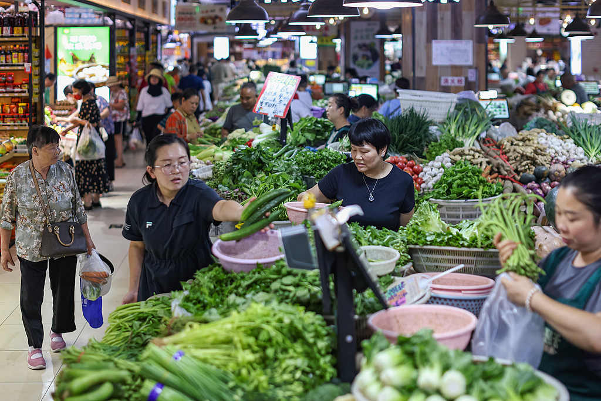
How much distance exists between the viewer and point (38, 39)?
720cm

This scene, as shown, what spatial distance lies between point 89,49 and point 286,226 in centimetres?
907

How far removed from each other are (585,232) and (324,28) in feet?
65.0

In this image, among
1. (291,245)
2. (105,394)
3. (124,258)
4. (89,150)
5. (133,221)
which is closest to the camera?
(105,394)

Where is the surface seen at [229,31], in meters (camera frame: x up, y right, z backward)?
(5.04, -2.13, -17.23)

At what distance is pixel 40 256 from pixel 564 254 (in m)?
3.35

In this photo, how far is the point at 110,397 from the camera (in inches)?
69.3

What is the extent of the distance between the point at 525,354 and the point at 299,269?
829mm

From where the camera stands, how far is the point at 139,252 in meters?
3.13

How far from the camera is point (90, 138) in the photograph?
795 centimetres

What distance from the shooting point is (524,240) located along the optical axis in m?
2.16

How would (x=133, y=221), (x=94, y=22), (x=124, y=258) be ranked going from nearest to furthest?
(x=133, y=221) < (x=124, y=258) < (x=94, y=22)

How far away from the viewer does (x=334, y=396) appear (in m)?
1.71

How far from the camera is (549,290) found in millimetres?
2141

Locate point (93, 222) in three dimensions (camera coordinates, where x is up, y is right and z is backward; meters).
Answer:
(-0.31, -2.84, -7.89)

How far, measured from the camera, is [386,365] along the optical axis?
1548mm

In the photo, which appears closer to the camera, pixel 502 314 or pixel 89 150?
pixel 502 314

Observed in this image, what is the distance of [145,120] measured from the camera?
1138cm

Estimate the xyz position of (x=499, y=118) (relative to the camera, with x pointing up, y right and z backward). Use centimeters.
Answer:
(113, 273, -791)

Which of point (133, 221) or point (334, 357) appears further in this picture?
point (133, 221)

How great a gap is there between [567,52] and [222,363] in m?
29.7

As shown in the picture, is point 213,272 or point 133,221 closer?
point 213,272

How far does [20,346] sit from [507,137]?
4.73m
